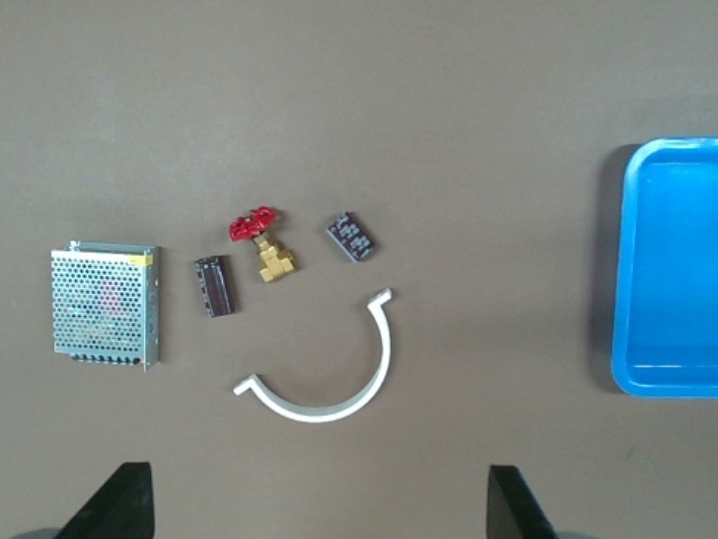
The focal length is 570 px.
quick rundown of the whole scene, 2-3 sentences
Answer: A plain grey-brown surface holds a perforated metal power supply box on the left, with two dark cylindrical capacitors, a red-handled brass valve and a white curved plastic piece nearer the middle. A blue plastic tray is partly in view at the right edge. Two dark gripper fingers show at the bottom, spread apart with nothing between them.
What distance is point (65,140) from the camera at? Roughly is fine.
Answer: 60 cm
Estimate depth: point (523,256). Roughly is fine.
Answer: 60 cm
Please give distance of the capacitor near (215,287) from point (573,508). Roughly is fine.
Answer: 47 cm
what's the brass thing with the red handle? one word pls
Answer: Valve
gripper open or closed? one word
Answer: Open
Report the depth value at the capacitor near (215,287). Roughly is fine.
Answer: 60 cm
